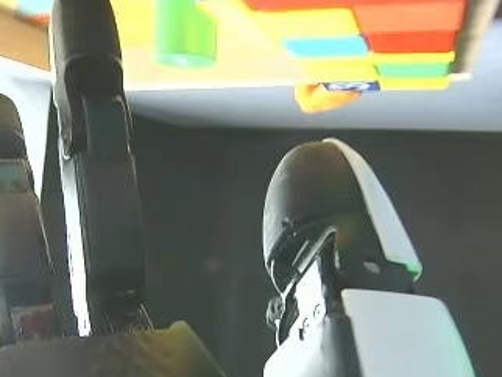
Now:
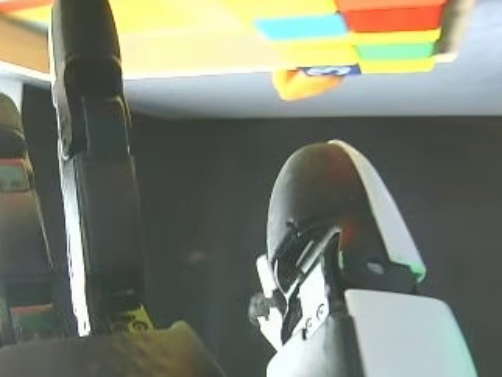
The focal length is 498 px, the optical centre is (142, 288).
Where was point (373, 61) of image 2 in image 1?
[391, 79]
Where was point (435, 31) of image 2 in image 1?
[450, 54]
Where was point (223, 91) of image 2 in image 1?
[244, 102]
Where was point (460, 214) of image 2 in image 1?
[474, 229]
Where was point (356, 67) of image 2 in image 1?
[375, 84]
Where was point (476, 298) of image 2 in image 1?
[488, 313]
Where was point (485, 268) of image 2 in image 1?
[498, 284]
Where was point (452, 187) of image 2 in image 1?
[467, 202]
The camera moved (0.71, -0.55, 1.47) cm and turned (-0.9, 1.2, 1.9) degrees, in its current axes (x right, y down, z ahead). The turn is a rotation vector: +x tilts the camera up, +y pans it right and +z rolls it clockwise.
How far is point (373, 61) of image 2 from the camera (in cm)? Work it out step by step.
Match in image 1: (391, 79)
Lens distortion: too large to triangulate
Estimated depth ≈ 21.0 cm
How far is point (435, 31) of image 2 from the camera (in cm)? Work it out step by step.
Match in image 1: (450, 54)
Lens distortion: too large to triangulate
Estimated depth ≈ 16.9 cm
